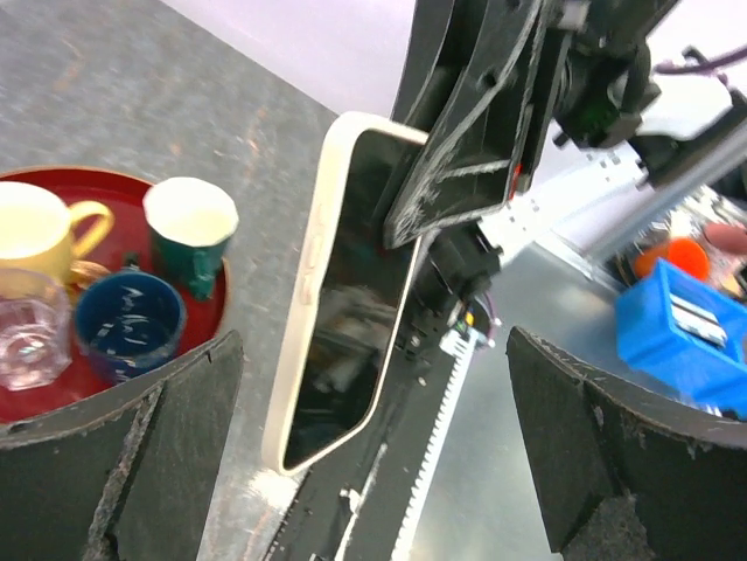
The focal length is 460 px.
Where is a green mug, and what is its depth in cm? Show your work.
Position in the image: (190, 213)
Edges: (146, 219), (225, 249)
Span in the image = √((225 - 146)² + (249 - 219)²) = 85 px
Real span ≈ 7.6 cm
Distance = focal length · real span / span in the image = 460 · 7.6 / 85 = 41.1 cm
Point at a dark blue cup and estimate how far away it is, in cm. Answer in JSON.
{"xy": [131, 314], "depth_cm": 46.4}
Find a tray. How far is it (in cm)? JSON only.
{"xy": [120, 192], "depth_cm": 55.0}
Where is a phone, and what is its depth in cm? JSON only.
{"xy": [351, 289], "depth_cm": 18.8}
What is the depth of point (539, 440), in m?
0.12
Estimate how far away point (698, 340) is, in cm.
72.1
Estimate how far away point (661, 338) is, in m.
0.67
